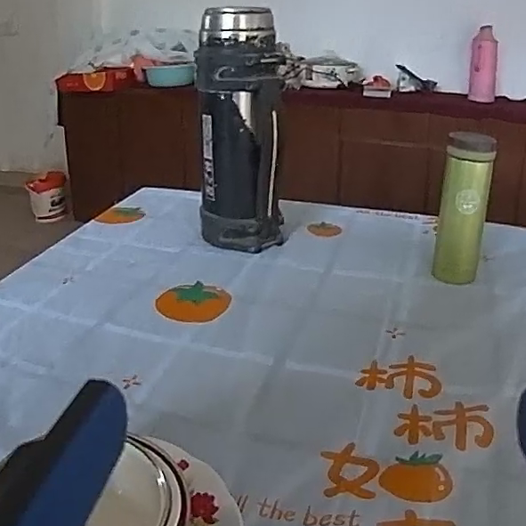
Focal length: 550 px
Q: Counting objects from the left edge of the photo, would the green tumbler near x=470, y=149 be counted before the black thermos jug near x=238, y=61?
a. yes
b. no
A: b. no
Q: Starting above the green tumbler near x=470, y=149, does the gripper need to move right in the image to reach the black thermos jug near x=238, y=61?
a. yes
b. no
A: b. no
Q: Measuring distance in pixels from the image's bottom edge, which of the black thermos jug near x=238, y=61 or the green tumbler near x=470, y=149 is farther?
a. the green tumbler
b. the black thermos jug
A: b. the black thermos jug
